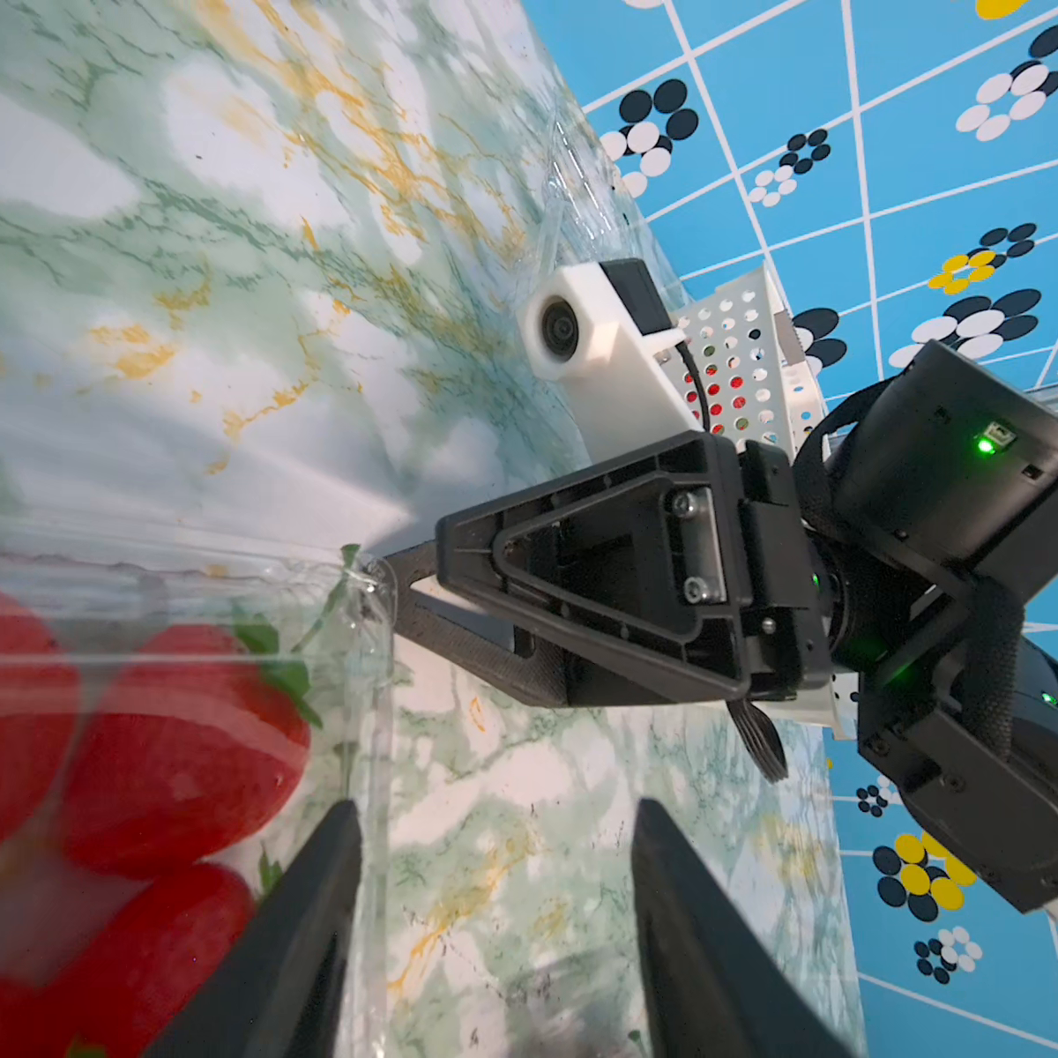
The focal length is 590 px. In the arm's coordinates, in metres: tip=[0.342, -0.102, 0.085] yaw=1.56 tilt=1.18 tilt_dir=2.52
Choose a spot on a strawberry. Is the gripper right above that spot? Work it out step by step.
Strawberry: pixel (195, 743)
Going straight down, the gripper lands at: (260, 815)
Gap right in the picture: about -0.016 m
Gap up in the picture: about 0.014 m
Picture right, in the arm's axes = (cos(yaw), sin(yaw)) = (cos(1.56), sin(1.56)) = (0.011, 1.000)
Picture up, in the arm's axes = (-sin(yaw), cos(yaw)) = (-1.000, 0.011)
Move = gap right * picture right + gap up * picture up = -0.016 * (0.011, 1.000) + 0.014 * (-1.000, 0.011) = (-0.014, -0.016) m
Goal = tip + move = (0.342, -0.102) + (-0.014, -0.016) = (0.328, -0.118) m
Distance to move = sqrt((-0.014)^2 + (-0.016)^2) = 0.021 m
Lined up (within 0.02 m)? 0.021 >= 0.02, so no
